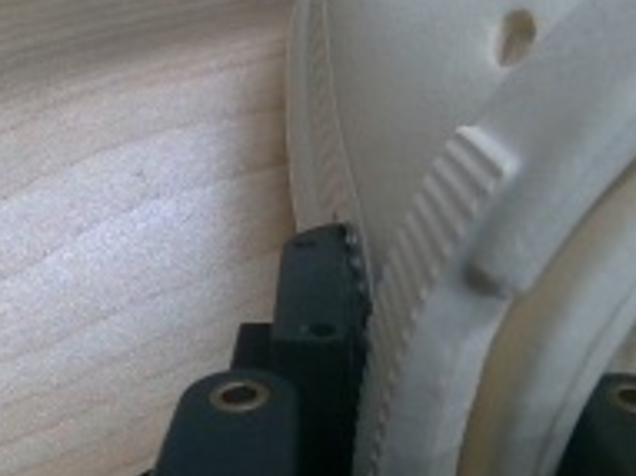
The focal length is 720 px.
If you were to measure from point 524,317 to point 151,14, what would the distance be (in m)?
0.128

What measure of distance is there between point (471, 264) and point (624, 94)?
20 millimetres

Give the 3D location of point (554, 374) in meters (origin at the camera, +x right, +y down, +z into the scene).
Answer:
(0.024, 0.014, 0.070)

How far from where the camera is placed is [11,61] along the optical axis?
0.513 ft

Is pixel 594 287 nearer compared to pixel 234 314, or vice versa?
pixel 594 287

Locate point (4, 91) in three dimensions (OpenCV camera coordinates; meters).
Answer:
(-0.064, -0.030, 0.154)

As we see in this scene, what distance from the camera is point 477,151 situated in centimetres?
7.0

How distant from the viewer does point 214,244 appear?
157mm

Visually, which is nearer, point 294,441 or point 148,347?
point 294,441

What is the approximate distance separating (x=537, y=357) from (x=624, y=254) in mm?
13

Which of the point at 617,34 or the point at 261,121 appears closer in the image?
the point at 617,34

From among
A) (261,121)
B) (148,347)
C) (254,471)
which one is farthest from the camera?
(261,121)

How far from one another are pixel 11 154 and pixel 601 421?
0.126 meters

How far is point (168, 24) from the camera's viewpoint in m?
0.169

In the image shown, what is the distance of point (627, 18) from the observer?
0.223ft

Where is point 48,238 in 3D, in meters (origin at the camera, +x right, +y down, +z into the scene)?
(-0.054, 0.000, 0.147)

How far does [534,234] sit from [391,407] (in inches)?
0.89

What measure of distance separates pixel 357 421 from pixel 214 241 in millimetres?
81

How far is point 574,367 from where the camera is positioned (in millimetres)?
70

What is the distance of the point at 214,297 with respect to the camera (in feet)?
0.503

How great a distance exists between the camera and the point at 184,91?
0.166 metres

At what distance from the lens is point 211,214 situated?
159 millimetres

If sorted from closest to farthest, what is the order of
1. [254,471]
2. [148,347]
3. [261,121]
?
[254,471], [148,347], [261,121]
